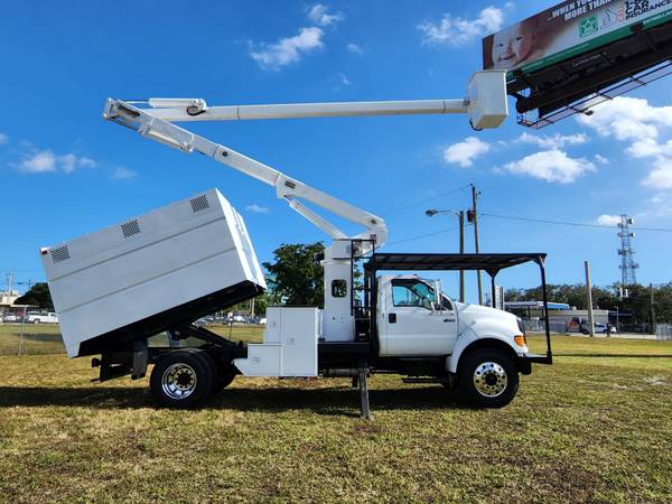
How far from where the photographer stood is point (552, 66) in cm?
2483

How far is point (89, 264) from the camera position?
7.87m

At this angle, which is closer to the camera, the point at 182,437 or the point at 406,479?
the point at 406,479

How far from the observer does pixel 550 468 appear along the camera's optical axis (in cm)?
502

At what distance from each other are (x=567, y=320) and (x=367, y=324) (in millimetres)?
70276

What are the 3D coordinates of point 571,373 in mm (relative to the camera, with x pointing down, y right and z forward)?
(3062, 5941, 12680)

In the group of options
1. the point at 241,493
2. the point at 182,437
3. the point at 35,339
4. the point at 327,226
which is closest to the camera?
the point at 241,493

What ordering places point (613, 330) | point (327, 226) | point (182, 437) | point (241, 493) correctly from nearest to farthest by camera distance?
1. point (241, 493)
2. point (182, 437)
3. point (327, 226)
4. point (613, 330)

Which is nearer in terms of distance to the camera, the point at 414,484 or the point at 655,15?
the point at 414,484

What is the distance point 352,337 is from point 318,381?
294 centimetres

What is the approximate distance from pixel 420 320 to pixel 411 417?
169cm

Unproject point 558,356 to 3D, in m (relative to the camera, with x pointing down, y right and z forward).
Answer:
(3.79, 8.06, 18.23)

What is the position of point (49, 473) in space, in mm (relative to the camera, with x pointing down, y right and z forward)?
(2088, -2701, 4750)

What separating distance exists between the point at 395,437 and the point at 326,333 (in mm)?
2961

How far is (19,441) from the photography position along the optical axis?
5.84 metres

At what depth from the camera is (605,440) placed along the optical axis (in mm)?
6098

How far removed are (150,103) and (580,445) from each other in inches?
351

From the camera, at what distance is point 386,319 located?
8.45 meters

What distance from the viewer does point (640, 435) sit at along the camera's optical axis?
21.0ft

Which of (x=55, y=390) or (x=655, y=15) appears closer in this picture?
(x=55, y=390)

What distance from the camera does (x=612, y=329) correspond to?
216 ft

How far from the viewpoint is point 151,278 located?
795 centimetres

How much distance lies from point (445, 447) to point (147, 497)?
322cm
